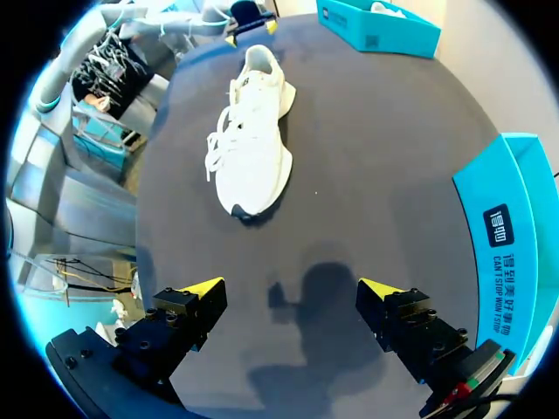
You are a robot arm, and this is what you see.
Roughly how far is the spot at pixel (184, 271) from the spot at pixel (442, 159) in the actual scene?
A: 8.9 inches B: 19.2 inches
Answer: B: 19.2 inches
depth check: the spot at pixel (227, 327) vs the spot at pixel (167, 337), which is farther
A: the spot at pixel (167, 337) B: the spot at pixel (227, 327)
Answer: B: the spot at pixel (227, 327)
What is the depth value of the spot at pixel (188, 285)?
A: 44.5 inches B: 10.2 inches C: 21.3 inches D: 93.1 inches
Answer: B: 10.2 inches
Let me know the depth of the spot at pixel (290, 141).
A: 11.2 inches B: 6.5 inches C: 3.8 inches D: 2.2 inches
Answer: A: 11.2 inches
depth from camera for the spot at pixel (426, 220)
A: 33.8 inches B: 17.0 inches C: 8.6 inches
Answer: C: 8.6 inches
